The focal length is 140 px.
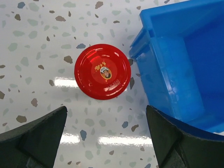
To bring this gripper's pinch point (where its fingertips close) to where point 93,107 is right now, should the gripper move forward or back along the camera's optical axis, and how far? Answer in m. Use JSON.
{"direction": "forward", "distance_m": 0.136}

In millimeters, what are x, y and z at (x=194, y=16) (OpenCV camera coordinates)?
(146, -123, 243)

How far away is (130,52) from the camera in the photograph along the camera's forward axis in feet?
0.943

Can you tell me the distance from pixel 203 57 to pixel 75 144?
0.318 m

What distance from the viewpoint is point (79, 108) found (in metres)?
0.279

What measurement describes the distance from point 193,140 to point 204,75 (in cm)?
28.2

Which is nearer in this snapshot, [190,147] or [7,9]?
[190,147]

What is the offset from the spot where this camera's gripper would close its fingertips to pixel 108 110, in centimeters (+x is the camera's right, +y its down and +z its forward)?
(-0.4, 2.9, 14.0)

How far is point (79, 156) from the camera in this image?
0.273 meters

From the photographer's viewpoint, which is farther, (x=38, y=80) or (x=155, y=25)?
(x=38, y=80)

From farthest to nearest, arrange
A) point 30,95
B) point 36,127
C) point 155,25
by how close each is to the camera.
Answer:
point 30,95
point 155,25
point 36,127

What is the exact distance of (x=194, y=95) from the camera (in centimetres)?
31.6

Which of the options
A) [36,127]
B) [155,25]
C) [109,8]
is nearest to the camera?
[36,127]

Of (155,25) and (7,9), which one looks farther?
(7,9)

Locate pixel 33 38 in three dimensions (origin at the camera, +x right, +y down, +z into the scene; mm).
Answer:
(-164, -95, 275)

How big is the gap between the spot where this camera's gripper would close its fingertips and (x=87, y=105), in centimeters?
14.3

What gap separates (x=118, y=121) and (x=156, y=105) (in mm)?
87

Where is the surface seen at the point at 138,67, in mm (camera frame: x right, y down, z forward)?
(53, -40, 304)

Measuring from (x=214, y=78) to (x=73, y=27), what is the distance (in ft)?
1.010

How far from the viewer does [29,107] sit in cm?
26.6

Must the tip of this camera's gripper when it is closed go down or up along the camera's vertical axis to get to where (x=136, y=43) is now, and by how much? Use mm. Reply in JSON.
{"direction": "up", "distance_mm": 98}

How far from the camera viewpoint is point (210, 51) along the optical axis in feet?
0.858

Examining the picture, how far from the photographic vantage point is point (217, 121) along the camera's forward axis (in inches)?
10.84

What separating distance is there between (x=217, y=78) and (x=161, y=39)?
139 millimetres

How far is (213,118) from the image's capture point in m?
0.288

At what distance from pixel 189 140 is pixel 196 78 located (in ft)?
0.969

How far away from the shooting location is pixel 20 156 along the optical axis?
0.073 metres
